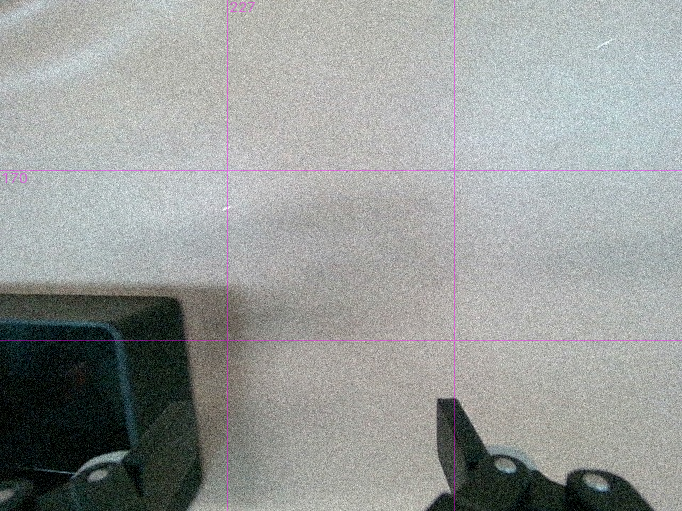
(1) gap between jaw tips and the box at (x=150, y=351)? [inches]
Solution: Approx. 10.0 in.
